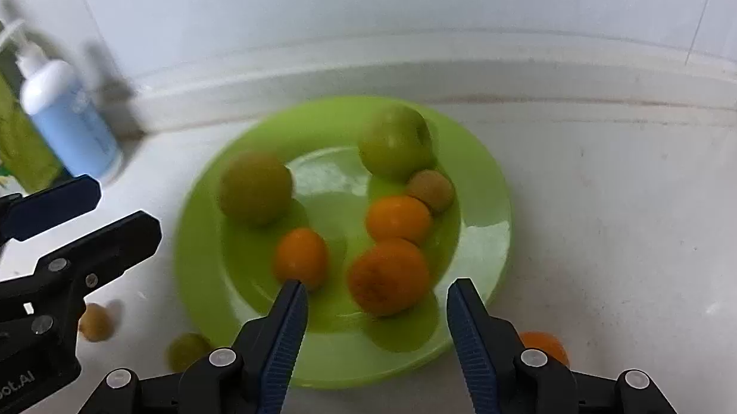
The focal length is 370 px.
The move from the biggest seen at (389, 277) to the lime-green plate seen at (492, 197) in camera left/right, up/down and forward/back is 66 mm to the right, 37 mm up and 53 mm forward.
The translation of the lime-green plate seen at (492, 197) that puts it where the small brown fruit seen at (430, 191) is, in camera coordinates, is 40 mm to the left, 4 mm up and 3 mm back.
